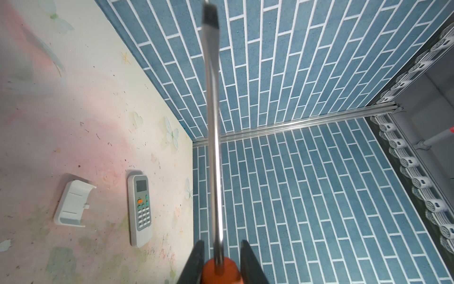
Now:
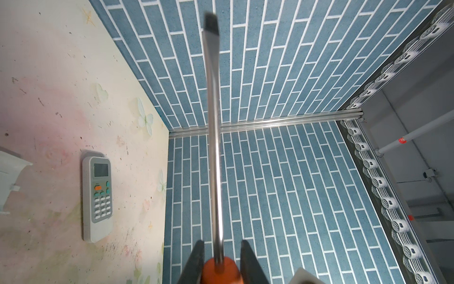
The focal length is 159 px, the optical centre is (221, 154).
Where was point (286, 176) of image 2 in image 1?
[311, 180]
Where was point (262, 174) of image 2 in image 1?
[285, 178]
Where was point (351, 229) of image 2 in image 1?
[389, 235]
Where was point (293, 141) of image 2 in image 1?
[317, 142]
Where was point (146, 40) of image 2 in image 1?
[171, 65]
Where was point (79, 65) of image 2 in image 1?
[121, 100]
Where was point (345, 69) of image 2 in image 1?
[371, 65]
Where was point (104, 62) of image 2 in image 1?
[138, 92]
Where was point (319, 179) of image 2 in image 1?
[348, 181]
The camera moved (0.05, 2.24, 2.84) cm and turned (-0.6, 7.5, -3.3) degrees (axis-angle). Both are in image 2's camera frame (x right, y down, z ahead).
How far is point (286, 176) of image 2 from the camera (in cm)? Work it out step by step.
Match in image 1: (311, 180)
Lens distortion: small
Without the rotation = (311, 180) rotated by (0.6, -7.5, 3.3) degrees = (284, 181)
Shift in y = 181 - 176 = 5 px, too small to triangulate
Depth: about 70.2 cm
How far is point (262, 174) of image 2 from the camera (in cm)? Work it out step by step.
Match in image 1: (285, 178)
Lens distortion: small
Without the rotation = (285, 178) rotated by (0.6, -7.5, 3.3) degrees = (260, 178)
Shift in y = 178 - 174 = 4 px, too small to triangulate
Depth: about 71.4 cm
